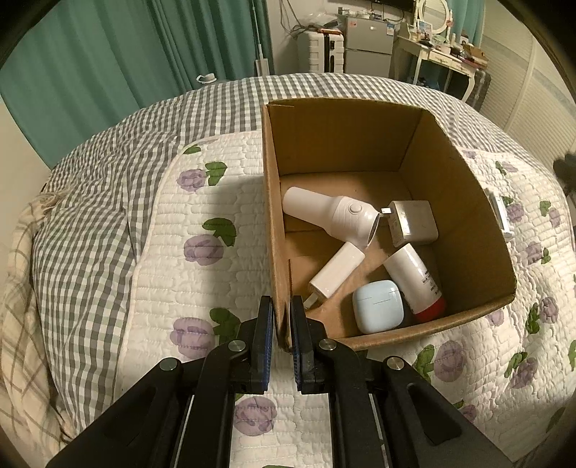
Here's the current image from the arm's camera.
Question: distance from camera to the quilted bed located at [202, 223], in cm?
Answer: 25.5cm

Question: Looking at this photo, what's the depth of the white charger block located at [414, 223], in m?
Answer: 0.207m

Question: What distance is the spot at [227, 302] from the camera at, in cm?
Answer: 21.5cm

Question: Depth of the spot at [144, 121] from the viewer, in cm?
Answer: 40.1cm

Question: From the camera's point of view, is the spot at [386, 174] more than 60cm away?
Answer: No

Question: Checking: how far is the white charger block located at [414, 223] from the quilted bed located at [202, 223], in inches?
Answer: 9.6in

